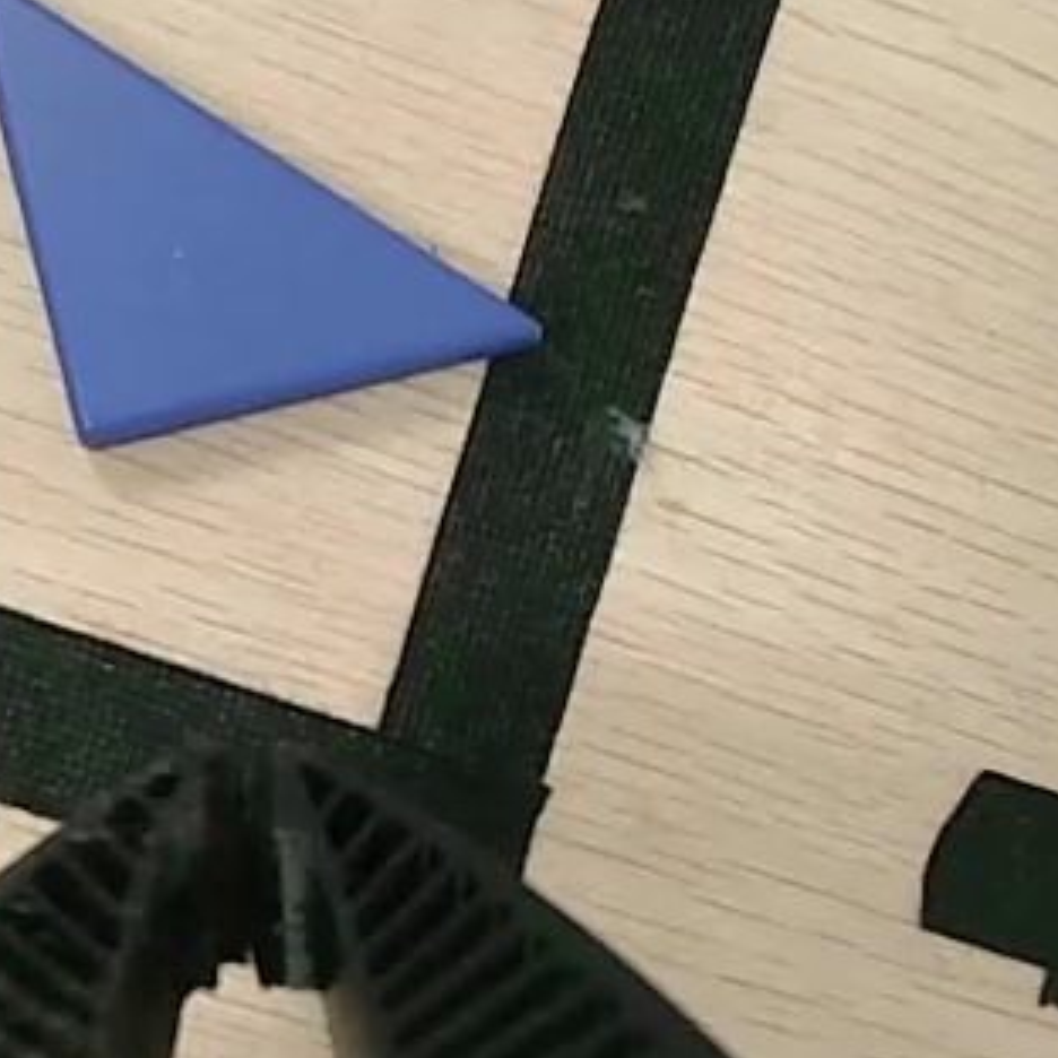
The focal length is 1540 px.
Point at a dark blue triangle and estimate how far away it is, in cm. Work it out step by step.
Location: (198, 252)
Endpoints: (75, 433), (259, 144)
Size in the image = sqrt((259 - 75)**2 + (433 - 144)**2) = 343 px
Actual size ~ 3.3 cm
Distance = focal length * actual size / size in the image = 1540 * 3.3 / 343 = 14.8 cm
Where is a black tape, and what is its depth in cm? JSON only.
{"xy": [608, 310], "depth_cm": 16.4}
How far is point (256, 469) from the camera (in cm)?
15.9
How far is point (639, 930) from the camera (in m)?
0.163
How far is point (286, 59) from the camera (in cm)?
16.0
